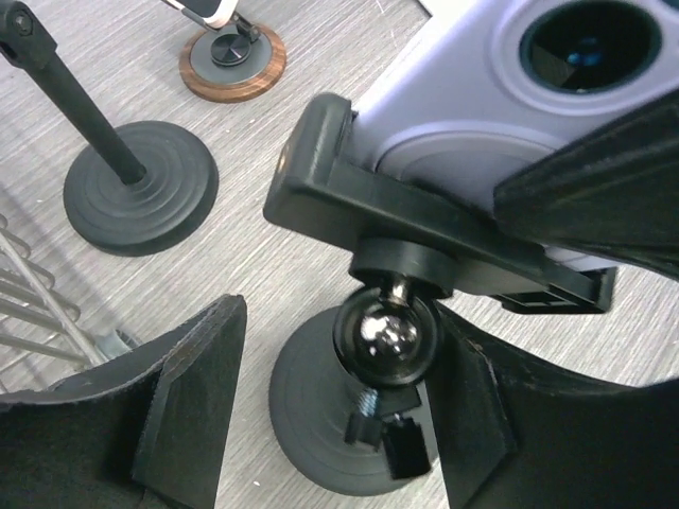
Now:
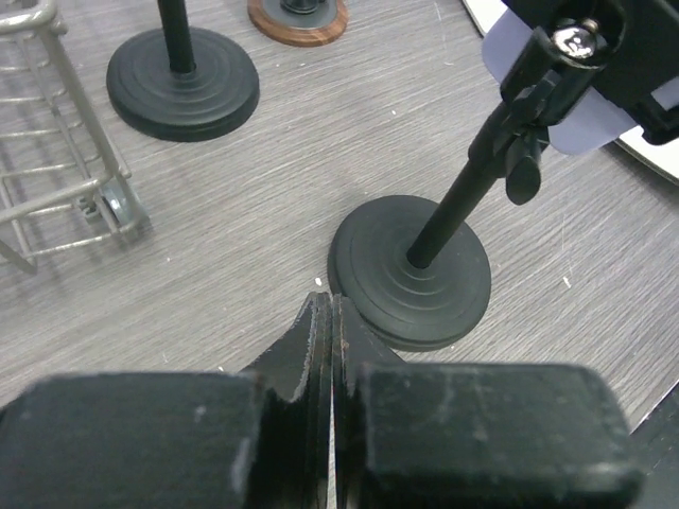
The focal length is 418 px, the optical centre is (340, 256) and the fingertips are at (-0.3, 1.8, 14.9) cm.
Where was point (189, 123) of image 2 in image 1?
[157, 235]
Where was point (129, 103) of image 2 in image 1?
[94, 233]
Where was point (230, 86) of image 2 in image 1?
[186, 179]
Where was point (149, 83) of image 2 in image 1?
[106, 205]
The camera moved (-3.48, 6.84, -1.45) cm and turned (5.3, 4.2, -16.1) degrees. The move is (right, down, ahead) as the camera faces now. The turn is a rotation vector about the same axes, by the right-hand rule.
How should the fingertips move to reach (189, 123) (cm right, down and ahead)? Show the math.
Match in image 1: (157, 235)
Lens distortion: small
Corrected for the turn = (157, 235) rotated by (-5.3, -4.2, 16.1) degrees = (129, 217)
Shift in y = 217 − 123 = 94 px
Pixels from centre = 217 − 256 = -39 px
Depth = (focal length × move down − pixels from centre × move ahead) ÷ shift = (418 × 6.84 − (-39) × (-1.45)) ÷ 94 = (2859.12 − 56.55) ÷ 94 = 2802.57 ÷ 94 = 29.8 cm
Right of the camera ≈ -10.9 cm
Down from the camera ≈ -9.6 cm
From the fingertips = (right, down, depth) − fingertips = (-10.9, -9.6, 29.8) − (-0.3, 1.8, 14.9) = (-10.6, -11.4, 14.9) cm
Between the fingers? no
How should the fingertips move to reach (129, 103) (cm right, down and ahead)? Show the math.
Match in image 1: (94, 233)
Lens distortion: small
Corrected for the turn = (94, 233) rotated by (-5.3, -4.2, 16.1) degrees = (65, 197)
Shift in y = 197 − 103 = 94 px
Pixels from centre = 197 − 256 = -59 px
Depth = (focal length × move down − pixels from centre × move ahead) ÷ shift = (418 × 6.84 − (-59) × (-1.45)) ÷ 94 = (2859.12 − 85.55) ÷ 94 = 2773.57 ÷ 94 = 29.5 cm
Right of the camera ≈ -15.0 cm
Down from the camera ≈ -11.0 cm
From the fingertips = (right, down, depth) − fingertips = (-15.0, -11.0, 29.5) − (-0.3, 1.8, 14.9) = (-14.7, -12.8, 14.6) cm
Between the fingers? no
